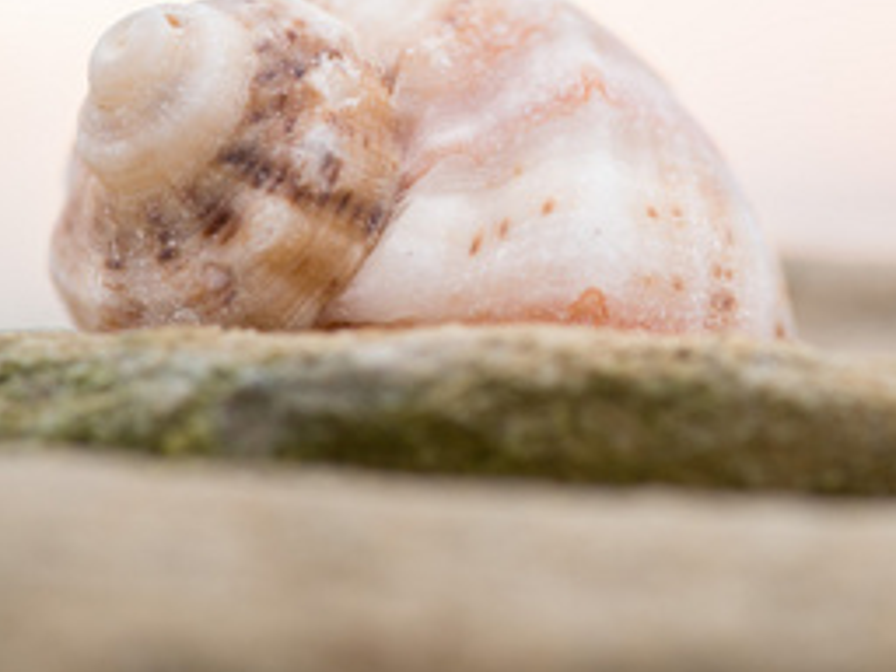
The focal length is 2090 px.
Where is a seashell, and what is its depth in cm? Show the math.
Position in the image: (411, 162)
Endpoints: (82, 148), (747, 204)
Size in pixels = sqrt((747 - 82)^2 + (204 - 148)^2) = 667 px
Actual size ≈ 5.0 cm
Depth = focal length * actual size / size in pixels = 2090 * 5.0 / 667 = 15.7 cm
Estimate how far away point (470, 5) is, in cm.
16.7
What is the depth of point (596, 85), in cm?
16.0
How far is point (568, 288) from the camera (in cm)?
15.0
